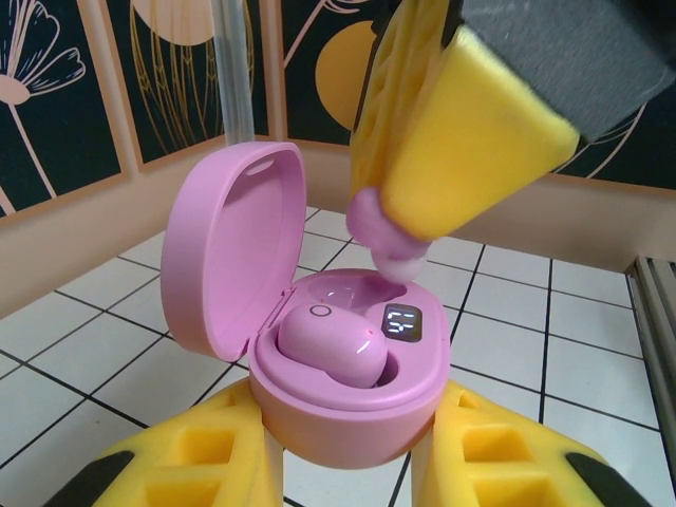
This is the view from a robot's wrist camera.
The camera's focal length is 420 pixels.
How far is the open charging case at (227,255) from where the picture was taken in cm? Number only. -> 9.0
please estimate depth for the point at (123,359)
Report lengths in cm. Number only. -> 44.7
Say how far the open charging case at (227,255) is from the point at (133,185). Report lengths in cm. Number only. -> 64.5
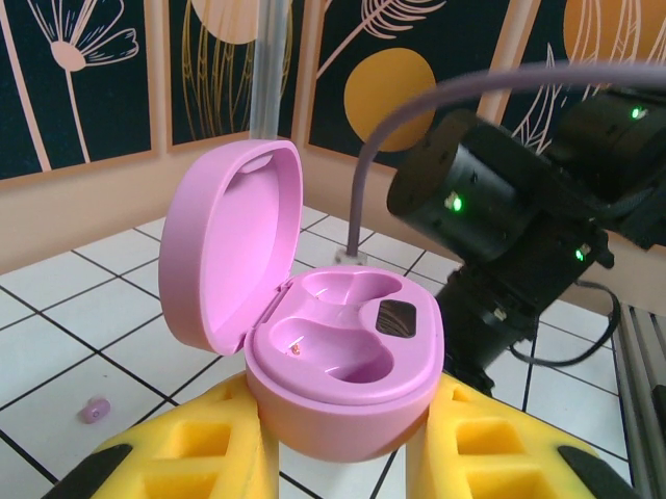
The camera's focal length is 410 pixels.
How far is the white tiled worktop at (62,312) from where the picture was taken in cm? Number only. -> 45.9
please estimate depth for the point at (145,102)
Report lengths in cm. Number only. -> 61.2
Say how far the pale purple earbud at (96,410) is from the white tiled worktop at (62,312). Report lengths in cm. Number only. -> 16.3
